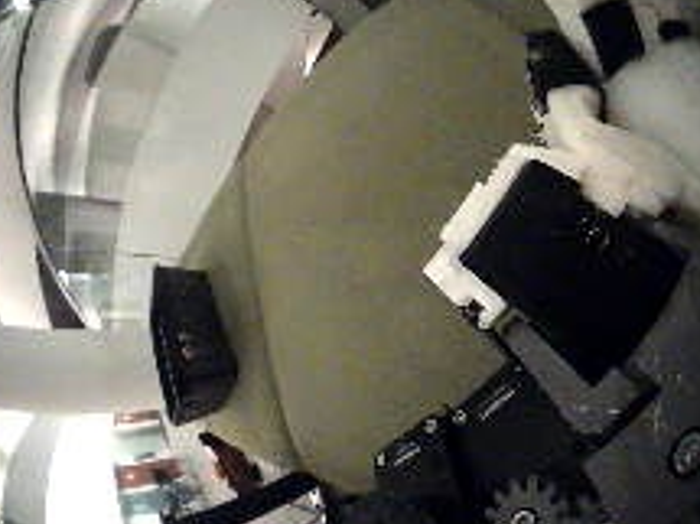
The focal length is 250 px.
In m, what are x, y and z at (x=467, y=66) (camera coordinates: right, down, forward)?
(0.125, -0.216, 0.205)

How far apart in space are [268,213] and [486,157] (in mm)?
370

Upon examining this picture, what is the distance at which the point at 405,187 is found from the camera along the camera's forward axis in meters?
0.253

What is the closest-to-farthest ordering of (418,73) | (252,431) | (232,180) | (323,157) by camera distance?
(418,73) < (323,157) < (252,431) < (232,180)

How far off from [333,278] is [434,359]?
0.160m

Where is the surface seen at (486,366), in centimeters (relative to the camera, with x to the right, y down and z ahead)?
(11.9, 9.2, 18.6)

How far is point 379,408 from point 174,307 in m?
0.492

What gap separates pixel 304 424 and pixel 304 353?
0.418ft

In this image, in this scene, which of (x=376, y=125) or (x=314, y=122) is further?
(x=314, y=122)

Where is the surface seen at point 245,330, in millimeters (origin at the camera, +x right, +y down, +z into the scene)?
(-217, 141, 479)

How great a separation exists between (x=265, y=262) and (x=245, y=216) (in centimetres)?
14.3

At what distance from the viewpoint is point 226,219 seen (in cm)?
59.0

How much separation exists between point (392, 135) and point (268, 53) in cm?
437.2

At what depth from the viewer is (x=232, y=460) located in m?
1.037

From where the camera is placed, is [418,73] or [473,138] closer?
[473,138]

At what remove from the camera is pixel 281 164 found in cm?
42.8

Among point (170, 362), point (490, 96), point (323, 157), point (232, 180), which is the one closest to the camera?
point (490, 96)

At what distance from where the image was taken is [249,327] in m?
0.470

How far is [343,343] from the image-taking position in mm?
300

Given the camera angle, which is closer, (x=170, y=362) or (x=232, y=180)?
(x=170, y=362)

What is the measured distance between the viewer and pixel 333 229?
323mm

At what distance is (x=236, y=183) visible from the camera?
1.875ft

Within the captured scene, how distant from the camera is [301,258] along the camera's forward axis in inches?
14.43
